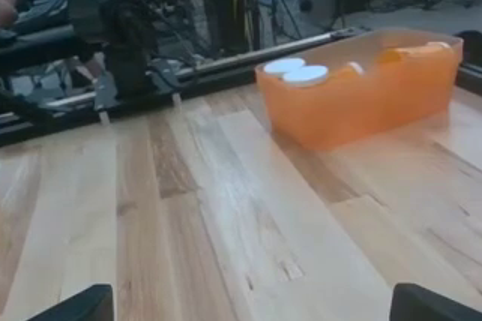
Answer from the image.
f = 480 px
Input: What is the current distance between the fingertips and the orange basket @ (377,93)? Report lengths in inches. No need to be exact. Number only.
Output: 17
